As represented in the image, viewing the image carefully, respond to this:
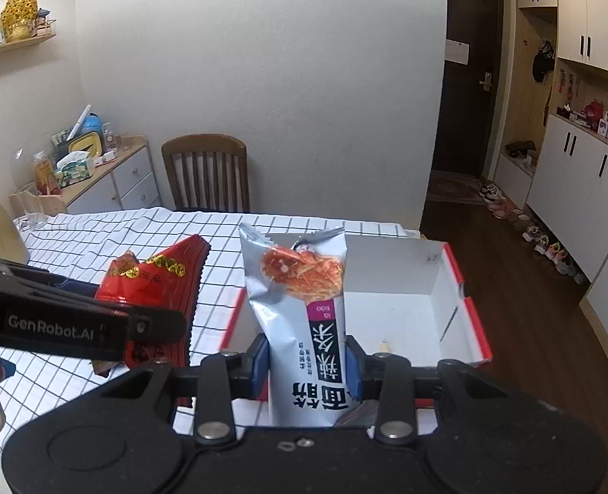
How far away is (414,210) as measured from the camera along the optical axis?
134.6cm

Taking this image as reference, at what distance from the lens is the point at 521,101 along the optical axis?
2.020 m

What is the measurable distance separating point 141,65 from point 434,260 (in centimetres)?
133.6

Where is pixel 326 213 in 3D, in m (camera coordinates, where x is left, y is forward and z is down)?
(-0.099, 1.397, -0.151)

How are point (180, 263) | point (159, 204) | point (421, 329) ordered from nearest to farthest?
point (180, 263) → point (421, 329) → point (159, 204)

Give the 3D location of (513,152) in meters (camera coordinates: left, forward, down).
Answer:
(-1.848, 2.211, -0.881)

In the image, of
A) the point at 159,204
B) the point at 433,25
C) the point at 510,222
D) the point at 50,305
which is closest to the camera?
the point at 50,305

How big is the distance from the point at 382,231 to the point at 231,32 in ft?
3.178

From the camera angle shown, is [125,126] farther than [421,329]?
Yes

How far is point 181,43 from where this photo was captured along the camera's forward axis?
3.210 feet

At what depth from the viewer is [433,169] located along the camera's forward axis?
8.778 feet

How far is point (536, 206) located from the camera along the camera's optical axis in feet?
6.019

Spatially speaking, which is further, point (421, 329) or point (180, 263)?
point (421, 329)

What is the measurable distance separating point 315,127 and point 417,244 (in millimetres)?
893

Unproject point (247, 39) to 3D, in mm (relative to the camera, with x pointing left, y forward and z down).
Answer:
(215, 978, -796)

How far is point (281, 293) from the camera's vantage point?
12.4 centimetres

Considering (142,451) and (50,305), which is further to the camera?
(50,305)

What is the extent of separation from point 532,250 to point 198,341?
226.4 cm

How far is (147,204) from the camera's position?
4.179 feet

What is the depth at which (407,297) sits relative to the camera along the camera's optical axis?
469 mm

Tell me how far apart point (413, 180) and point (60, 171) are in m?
1.417

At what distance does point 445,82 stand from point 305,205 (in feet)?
6.367

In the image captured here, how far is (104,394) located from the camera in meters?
0.062
